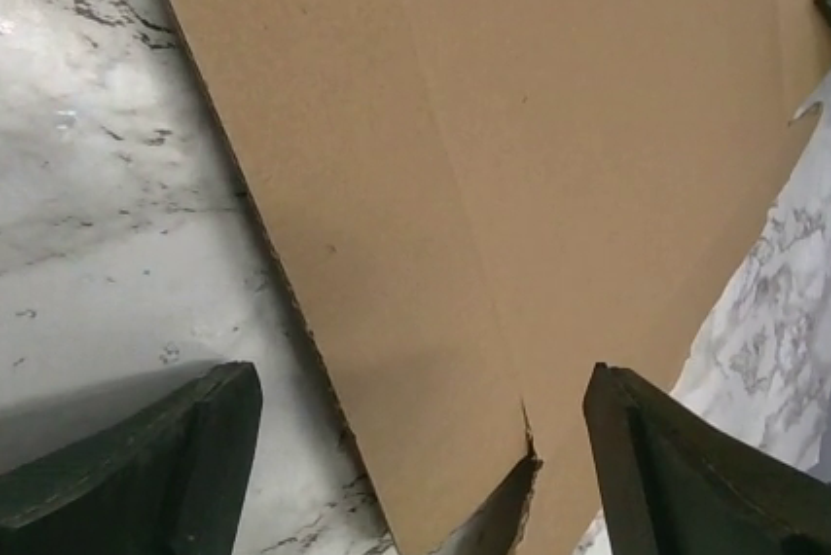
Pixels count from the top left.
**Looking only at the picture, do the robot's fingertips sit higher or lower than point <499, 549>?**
Higher.

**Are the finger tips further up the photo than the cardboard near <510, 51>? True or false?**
False.

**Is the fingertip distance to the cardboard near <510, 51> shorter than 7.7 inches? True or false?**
True.

